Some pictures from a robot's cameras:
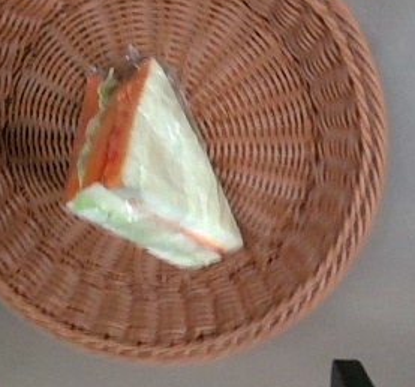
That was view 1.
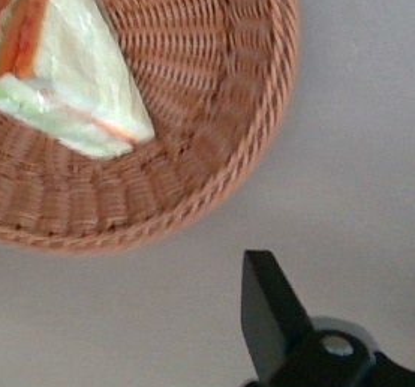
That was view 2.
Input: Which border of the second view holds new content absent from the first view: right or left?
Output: Right
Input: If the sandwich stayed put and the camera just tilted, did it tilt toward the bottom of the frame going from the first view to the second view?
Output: Yes
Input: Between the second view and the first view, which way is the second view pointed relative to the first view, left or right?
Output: Right
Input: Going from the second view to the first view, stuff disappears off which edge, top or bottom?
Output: Bottom
